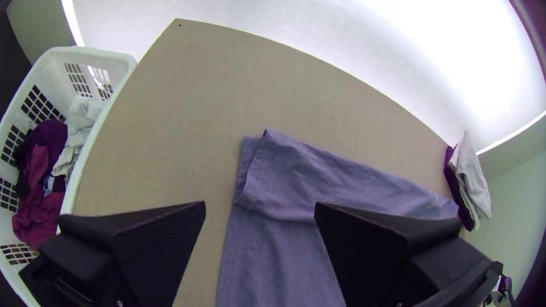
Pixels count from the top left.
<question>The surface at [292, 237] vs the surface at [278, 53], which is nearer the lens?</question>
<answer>The surface at [292, 237]</answer>
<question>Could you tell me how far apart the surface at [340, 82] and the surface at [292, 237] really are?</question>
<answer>32.4 cm</answer>
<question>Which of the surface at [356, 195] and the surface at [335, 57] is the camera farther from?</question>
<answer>The surface at [335, 57]</answer>
